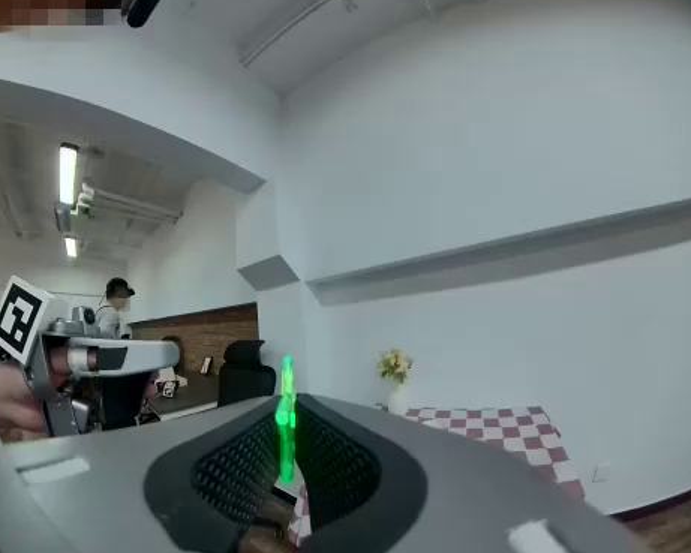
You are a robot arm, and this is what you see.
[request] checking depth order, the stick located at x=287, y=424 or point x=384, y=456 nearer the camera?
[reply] Point x=384, y=456, by the look of it.
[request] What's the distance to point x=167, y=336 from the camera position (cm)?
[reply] Close to 266.1 cm.
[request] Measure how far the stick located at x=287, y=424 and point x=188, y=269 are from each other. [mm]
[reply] It's about 2773 mm.
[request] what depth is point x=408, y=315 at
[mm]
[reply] I'd estimate 1162 mm.
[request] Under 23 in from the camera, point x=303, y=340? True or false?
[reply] False.
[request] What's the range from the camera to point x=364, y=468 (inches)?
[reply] I'd estimate 2.4 in.
